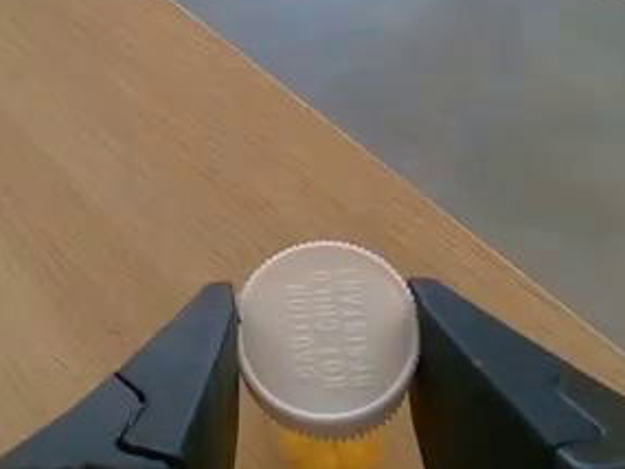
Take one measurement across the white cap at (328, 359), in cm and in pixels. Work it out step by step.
Physical size ≈ 2.7 cm
Edge pixels: (328, 242), (328, 437)
Size in the image = 437 − 242 = 195 px
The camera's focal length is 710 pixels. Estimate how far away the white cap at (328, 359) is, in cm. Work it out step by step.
Depth = focal length × physical size / size in the image = 710 × 2.7 / 195 = 9.8 cm
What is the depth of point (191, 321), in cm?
9.0
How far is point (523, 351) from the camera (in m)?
0.081
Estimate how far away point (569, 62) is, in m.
1.433
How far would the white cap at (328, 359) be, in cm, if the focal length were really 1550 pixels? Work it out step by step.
Depth = focal length × physical size / size in the image = 1550 × 2.7 / 195 = 21.5 cm
